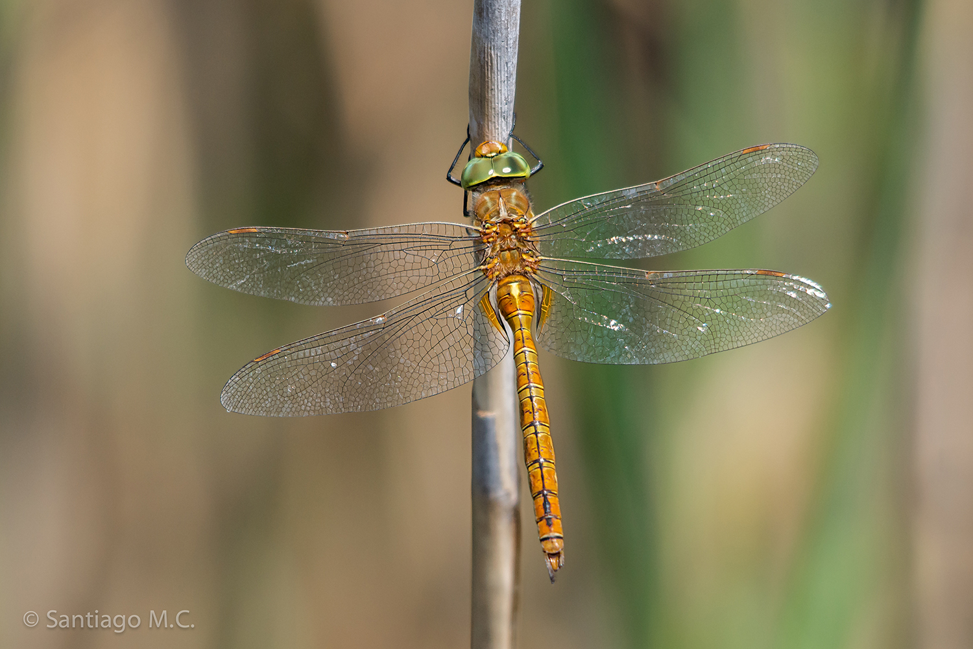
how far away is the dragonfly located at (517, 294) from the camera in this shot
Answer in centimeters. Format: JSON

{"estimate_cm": 12.0}

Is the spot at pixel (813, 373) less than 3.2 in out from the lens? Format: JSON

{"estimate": false}

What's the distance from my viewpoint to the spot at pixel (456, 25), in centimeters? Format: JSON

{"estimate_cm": 14.0}

